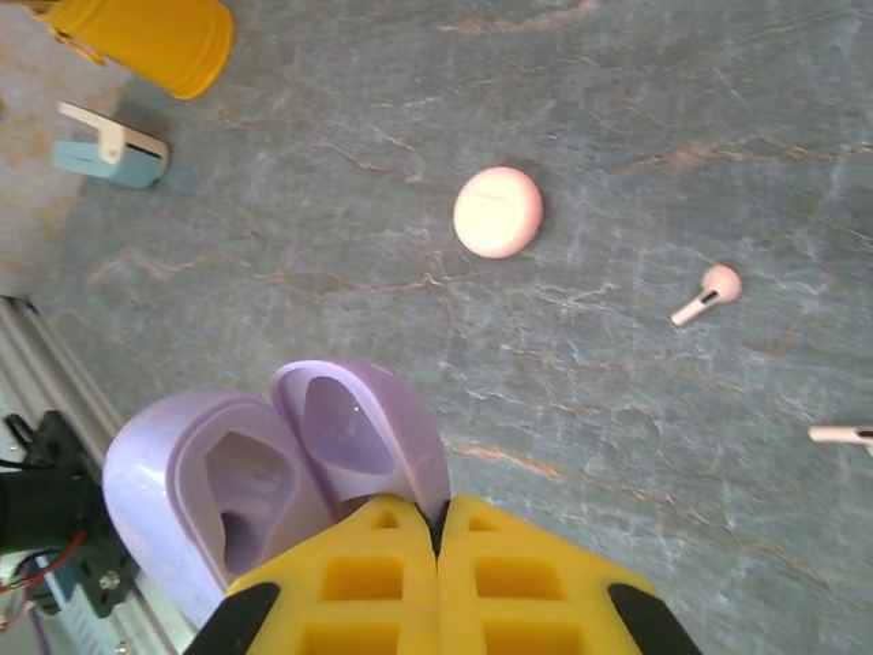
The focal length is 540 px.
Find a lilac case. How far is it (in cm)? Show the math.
Position in the image: (223, 478)
Edge pixels: (122, 538), (424, 404)
Size in the image = sqrt((424 - 122)**2 + (538 - 404)**2) = 330 px
Real size ~ 5.0 cm
Distance from the camera = focal length * real size / size in the image = 540 * 5.0 / 330 = 8.2 cm
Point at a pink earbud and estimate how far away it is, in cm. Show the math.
Position in the image: (723, 285)
Edge pixels: (680, 325), (733, 272)
Size in the image = sqrt((733 - 680)**2 + (325 - 272)**2) = 75 px
Real size ~ 3.2 cm
Distance from the camera = focal length * real size / size in the image = 540 * 3.2 / 75 = 23.0 cm
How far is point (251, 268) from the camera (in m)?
0.401
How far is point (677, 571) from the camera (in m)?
0.231
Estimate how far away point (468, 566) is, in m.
0.068
